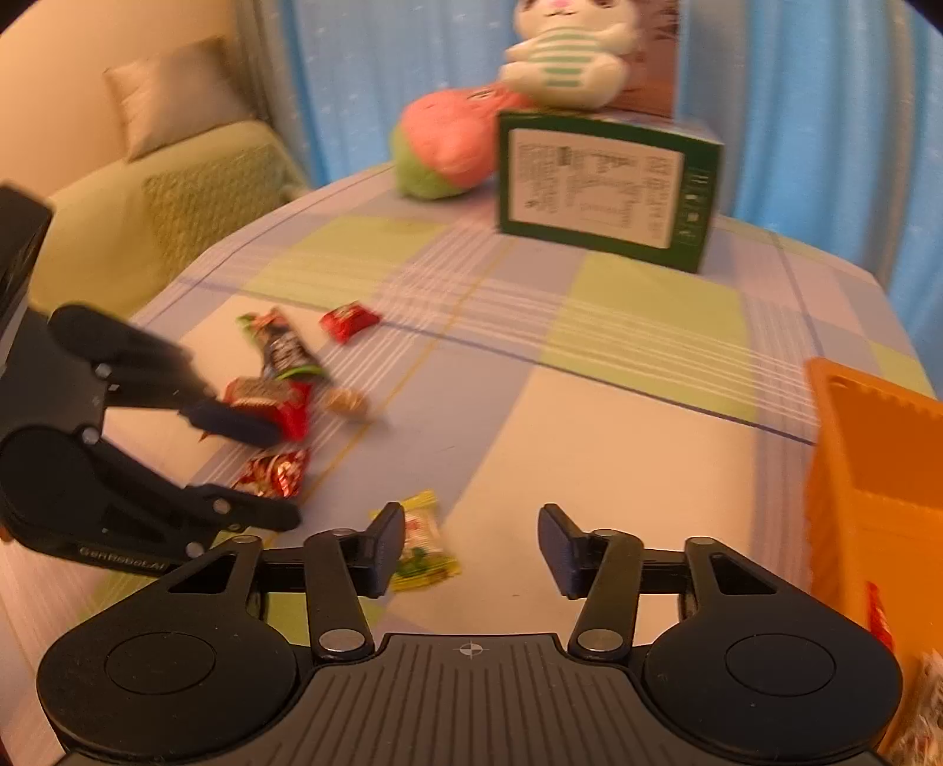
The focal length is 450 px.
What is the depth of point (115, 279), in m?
0.901
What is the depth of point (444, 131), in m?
0.422
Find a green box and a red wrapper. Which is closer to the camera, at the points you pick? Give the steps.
Green box: pixel (613, 182), depth ≈ 33.8 cm
Red wrapper: pixel (342, 323), depth ≈ 30.1 cm
Compare the depths: 30.1 < 33.8
Closer: red wrapper
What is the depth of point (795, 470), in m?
0.206
